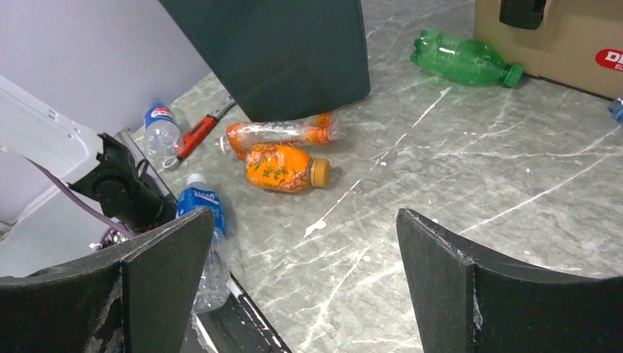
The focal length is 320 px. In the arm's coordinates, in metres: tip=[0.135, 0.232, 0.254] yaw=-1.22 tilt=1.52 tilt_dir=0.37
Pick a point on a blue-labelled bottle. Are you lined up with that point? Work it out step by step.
Blue-labelled bottle: pixel (197, 198)
Going straight down, the gripper lands at: (384, 326)
Offset right in the image ~ -0.232 m
Offset up in the image ~ 0.168 m
Image right, in the arm's axes = (cos(yaw), sin(yaw)) = (cos(-1.22), sin(-1.22)) = (0.344, -0.939)
Image up, in the arm's axes = (-sin(yaw), cos(yaw)) = (0.939, 0.344)
Move = offset right * image right + offset up * image up = -0.232 * (0.344, -0.939) + 0.168 * (0.939, 0.344) = (0.078, 0.276) m
New position = tip + move = (0.135, 0.232) + (0.078, 0.276) = (0.213, 0.508) m
Distance to move = sqrt(0.078**2 + 0.276**2) = 0.287 m
Lined up (within 0.02 m)? 0.287 >= 0.02, so no
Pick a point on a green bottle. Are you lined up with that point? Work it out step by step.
Green bottle: pixel (463, 59)
Going straight down, the gripper lands at: (384, 326)
Offset right in the image ~ 0.166 m
Offset up in the image ~ 0.347 m
Image right, in the arm's axes = (cos(yaw), sin(yaw)) = (cos(-1.22), sin(-1.22)) = (0.344, -0.939)
Image up, in the arm's axes = (-sin(yaw), cos(yaw)) = (0.939, 0.344)
Move = offset right * image right + offset up * image up = 0.166 * (0.344, -0.939) + 0.347 * (0.939, 0.344) = (0.383, -0.037) m
New position = tip + move = (0.135, 0.232) + (0.383, -0.037) = (0.518, 0.195) m
Distance to move = sqrt(0.383**2 + (-0.037)**2) = 0.385 m
Lined up (within 0.02 m)? 0.385 >= 0.02, so no
